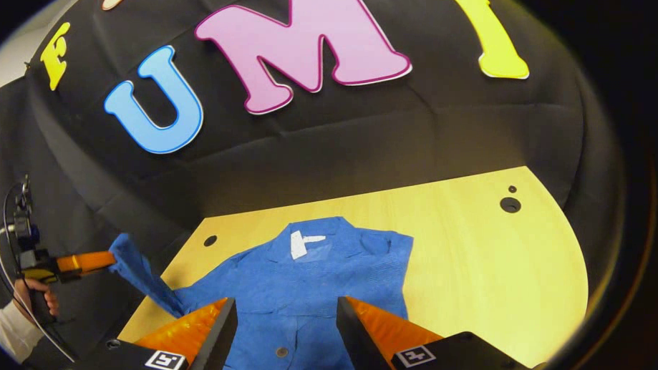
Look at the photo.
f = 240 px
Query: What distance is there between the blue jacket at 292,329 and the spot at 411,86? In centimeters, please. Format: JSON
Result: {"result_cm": 54.6}
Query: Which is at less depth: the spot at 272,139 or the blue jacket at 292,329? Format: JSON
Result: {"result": "blue jacket at 292,329"}
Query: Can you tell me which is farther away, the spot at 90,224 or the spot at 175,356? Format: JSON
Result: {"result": "spot at 90,224"}
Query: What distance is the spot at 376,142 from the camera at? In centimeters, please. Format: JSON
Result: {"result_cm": 51.2}
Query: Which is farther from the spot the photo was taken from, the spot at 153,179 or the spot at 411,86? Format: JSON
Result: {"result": "spot at 153,179"}
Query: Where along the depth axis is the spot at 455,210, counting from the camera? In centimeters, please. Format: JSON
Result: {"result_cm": 46.3}
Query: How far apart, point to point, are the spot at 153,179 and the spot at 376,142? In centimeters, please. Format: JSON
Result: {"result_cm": 73.1}
